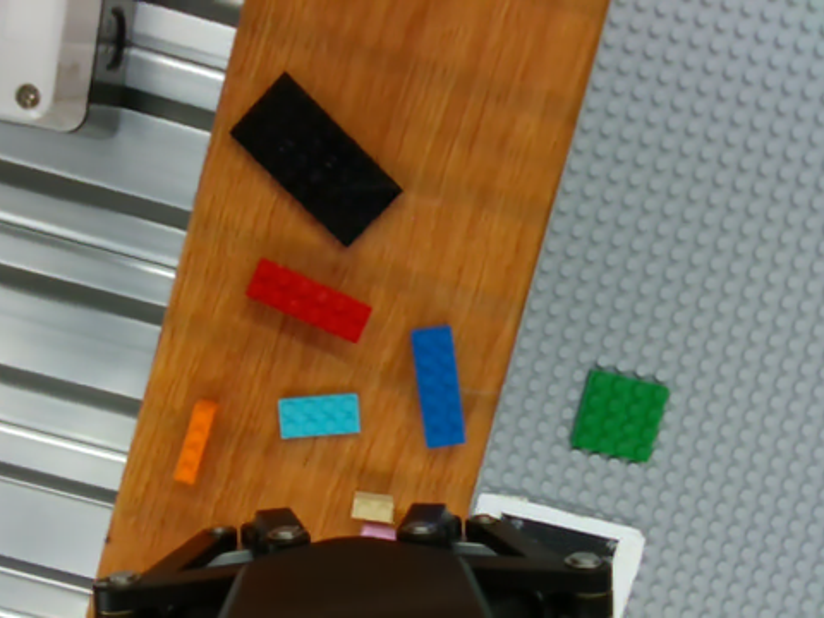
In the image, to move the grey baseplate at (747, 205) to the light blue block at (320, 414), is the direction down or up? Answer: down
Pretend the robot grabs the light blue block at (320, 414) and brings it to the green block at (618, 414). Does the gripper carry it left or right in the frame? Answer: right
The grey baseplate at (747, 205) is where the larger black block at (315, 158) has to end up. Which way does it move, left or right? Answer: right
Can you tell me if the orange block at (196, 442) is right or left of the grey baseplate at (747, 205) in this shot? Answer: left
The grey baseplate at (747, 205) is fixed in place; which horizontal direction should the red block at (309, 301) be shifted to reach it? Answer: right
